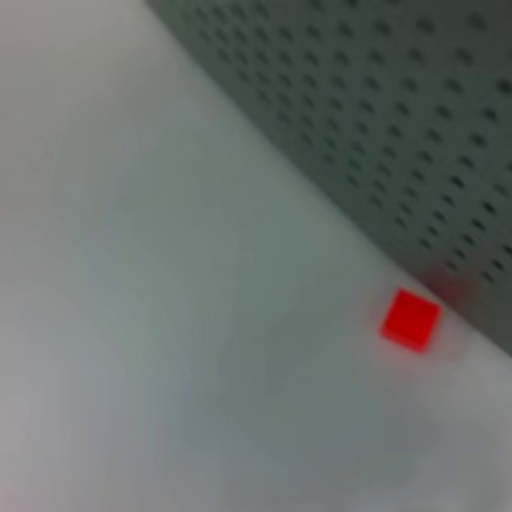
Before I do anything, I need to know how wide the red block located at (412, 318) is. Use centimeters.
Approx. 1.7 cm.

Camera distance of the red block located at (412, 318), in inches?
Approx. 10.1 in.

